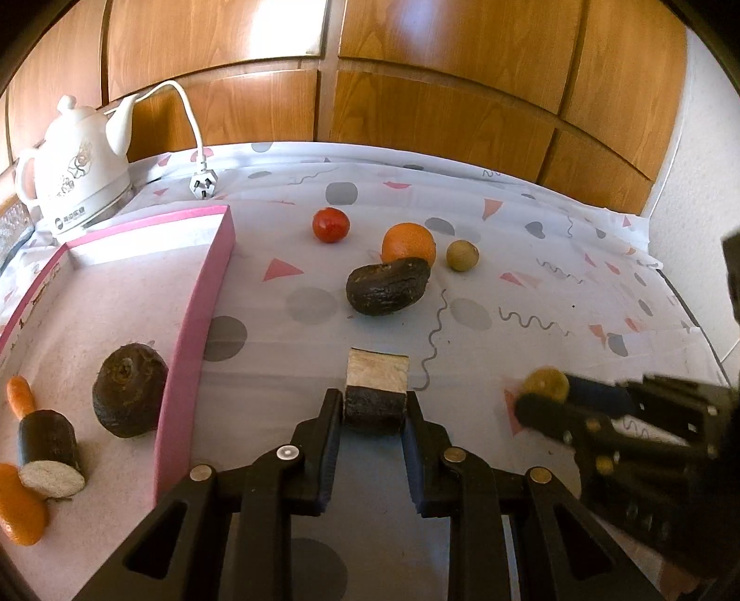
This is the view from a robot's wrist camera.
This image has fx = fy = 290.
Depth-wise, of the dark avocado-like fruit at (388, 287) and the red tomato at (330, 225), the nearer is the dark avocado-like fruit.
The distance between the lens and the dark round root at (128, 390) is 8.0cm.
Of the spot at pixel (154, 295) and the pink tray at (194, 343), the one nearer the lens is the pink tray at (194, 343).
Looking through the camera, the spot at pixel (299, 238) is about 21.5cm away.
